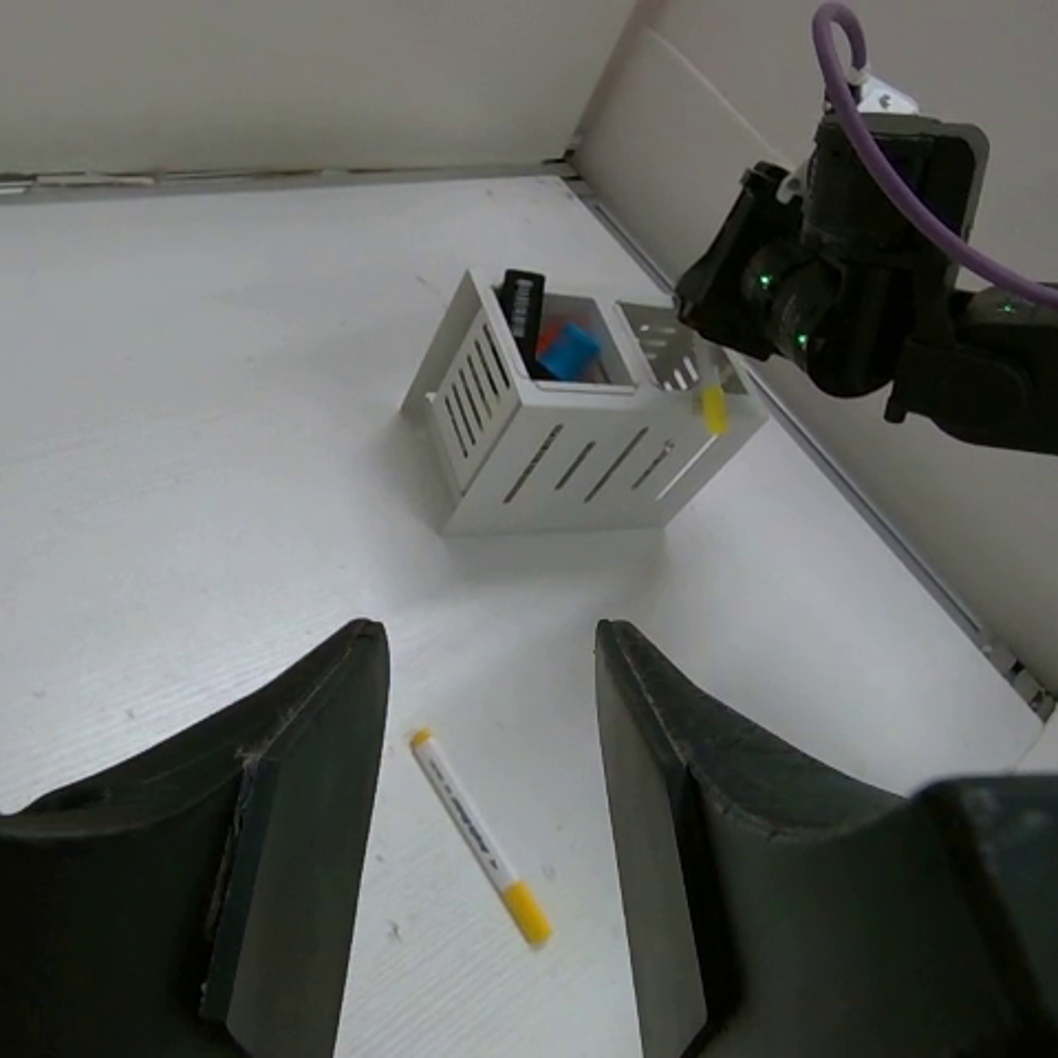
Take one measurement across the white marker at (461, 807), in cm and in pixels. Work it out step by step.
Physical size ≈ 12.2 cm
Endpoints: (417, 734), (544, 941)
Size in the image = sqrt((544 - 417)^2 + (941 - 734)^2) = 243 px
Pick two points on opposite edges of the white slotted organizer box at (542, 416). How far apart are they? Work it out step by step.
Physical size ≈ 22.6 cm
Endpoints: (408, 394), (738, 450)
Size in the image = sqrt((738 - 408)^2 + (450 - 394)^2) = 335 px
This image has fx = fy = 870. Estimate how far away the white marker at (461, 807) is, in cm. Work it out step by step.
Depth = focal length * physical size / size in the image = 870 * 12.2 / 243 = 43.7 cm
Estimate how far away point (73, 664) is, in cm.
41.3
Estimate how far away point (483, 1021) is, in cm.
39.9
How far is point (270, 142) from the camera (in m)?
0.690
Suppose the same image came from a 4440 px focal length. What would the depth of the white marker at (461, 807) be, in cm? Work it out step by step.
Depth = focal length * physical size / size in the image = 4440 * 12.2 / 243 = 222.9 cm
